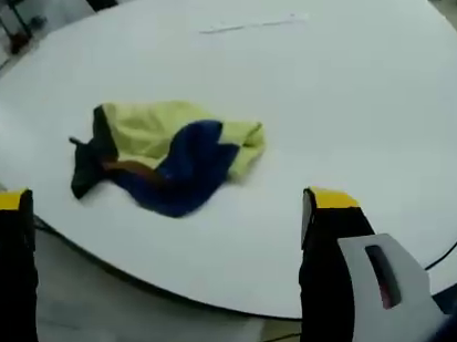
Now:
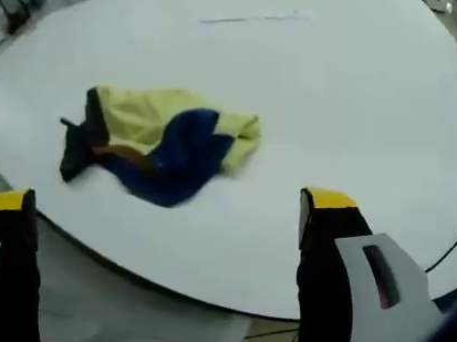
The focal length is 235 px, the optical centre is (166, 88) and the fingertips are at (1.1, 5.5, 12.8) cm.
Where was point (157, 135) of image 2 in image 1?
[164, 149]
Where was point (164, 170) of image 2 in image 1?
[172, 182]
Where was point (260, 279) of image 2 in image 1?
[269, 281]
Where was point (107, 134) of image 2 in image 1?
[116, 150]
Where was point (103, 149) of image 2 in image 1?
[112, 165]
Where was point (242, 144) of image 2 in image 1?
[247, 152]
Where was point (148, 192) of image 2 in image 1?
[157, 203]
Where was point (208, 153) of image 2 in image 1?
[214, 162]
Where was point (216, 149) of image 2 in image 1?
[222, 159]
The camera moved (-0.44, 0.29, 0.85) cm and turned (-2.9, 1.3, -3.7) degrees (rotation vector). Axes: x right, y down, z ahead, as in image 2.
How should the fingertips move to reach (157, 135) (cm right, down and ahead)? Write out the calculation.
Same point in image 1: (164, 149)
Lens distortion: small
With the camera's turn undone = (164, 149) rotated by (2.9, -1.3, 3.7) degrees = (155, 136)
Parallax in x = 155 - 157 = -2 px, too small to triangulate
Depth ≈ 30.0 cm
Right of the camera = (x - centre x) · depth / focal length = (157 - 166) · 30.0 / 235 = -1.1 cm
Down from the camera = (y - centre y) · depth / focal length = (135 - 88) · 30.0 / 235 = 6.0 cm
From the fingertips = (right, down, depth) - fingertips = (-1.1, 6.0, 30.0) - (1.1, 5.5, 12.8) = (-2.2, 0.5, 17.2) cm
If I closed now, would that point be between the fingertips? no
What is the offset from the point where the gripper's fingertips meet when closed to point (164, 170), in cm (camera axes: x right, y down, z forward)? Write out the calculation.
Same point in image 1: (172, 182)
Lens distortion: small
With the camera's turn undone = (172, 182) rotated by (2.9, -1.3, 3.7) degrees = (161, 168)
Parallax in x = 161 - 164 = -3 px, too small to triangulate
Depth ≈ 27.0 cm
Right of the camera ≈ -0.3 cm
Down from the camera ≈ 9.8 cm
From the fingertips = (right, down, depth) - fingertips = (-0.3, 9.8, 27.0) - (1.1, 5.5, 12.8) = (-1.4, 4.3, 14.2) cm
If I closed now, would that point be between the fingertips? no
